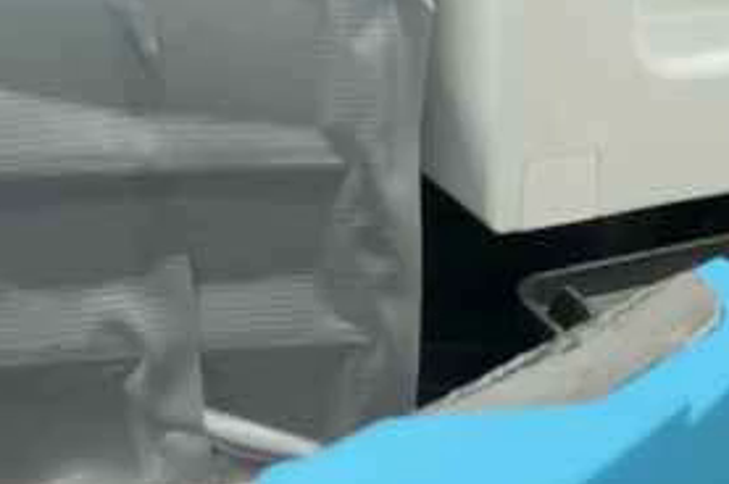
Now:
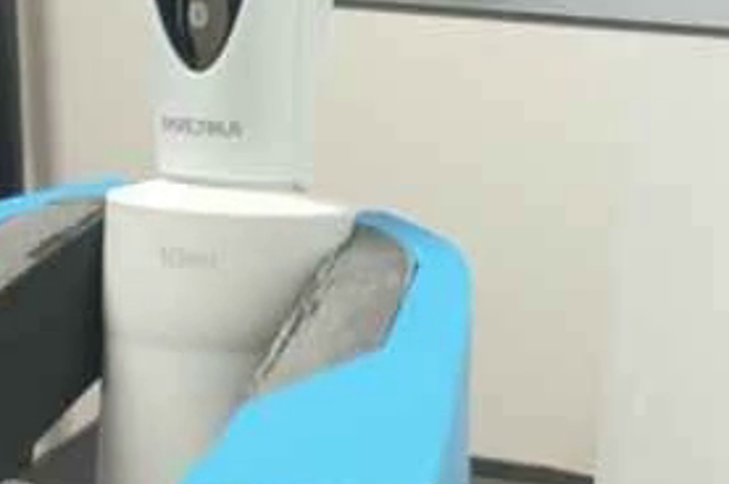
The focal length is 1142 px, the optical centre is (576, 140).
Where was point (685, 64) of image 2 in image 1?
out of view
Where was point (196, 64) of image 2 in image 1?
out of view
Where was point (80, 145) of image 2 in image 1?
out of view
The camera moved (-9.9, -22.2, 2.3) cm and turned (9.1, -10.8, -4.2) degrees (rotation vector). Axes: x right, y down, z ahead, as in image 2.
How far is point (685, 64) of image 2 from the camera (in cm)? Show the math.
Match in image 1: out of view, so can't triangulate
Estimated depth ~ 43.7 cm
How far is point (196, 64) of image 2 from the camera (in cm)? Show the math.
Match in image 1: out of view, so can't triangulate
Estimated depth ~ 12.0 cm
